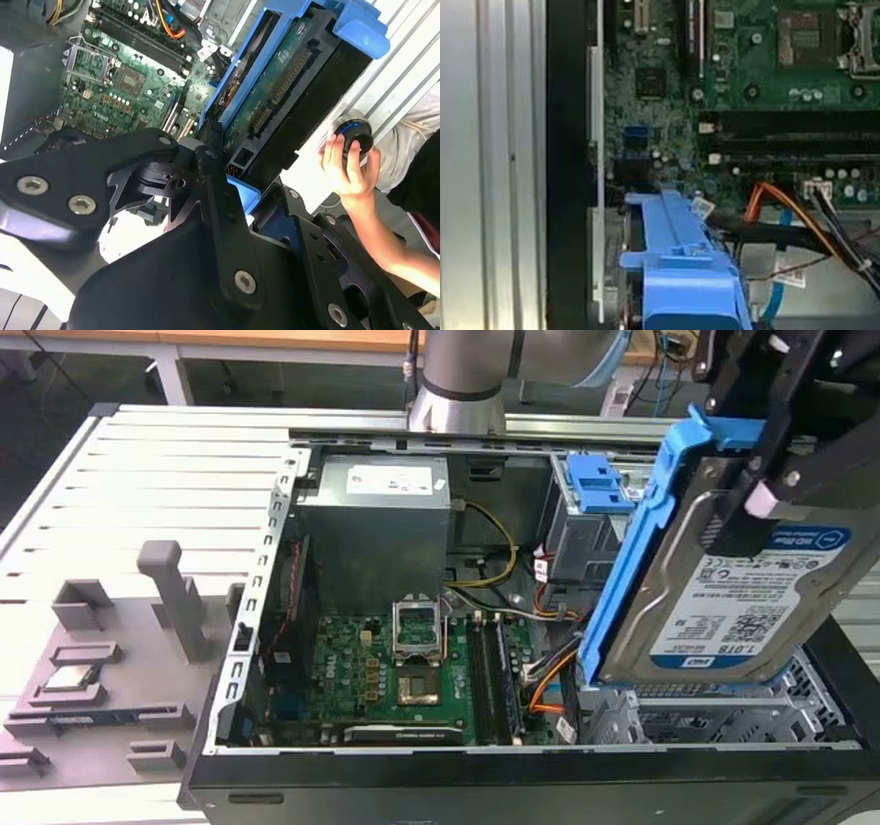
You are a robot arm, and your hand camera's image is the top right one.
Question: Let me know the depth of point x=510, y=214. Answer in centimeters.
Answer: 48

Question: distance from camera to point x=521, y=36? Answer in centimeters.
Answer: 47

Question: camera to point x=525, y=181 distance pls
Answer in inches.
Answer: 19

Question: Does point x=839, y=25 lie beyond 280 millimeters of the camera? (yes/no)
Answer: yes

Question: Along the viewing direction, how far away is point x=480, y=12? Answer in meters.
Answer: 0.47

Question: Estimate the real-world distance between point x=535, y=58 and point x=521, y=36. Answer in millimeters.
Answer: 19

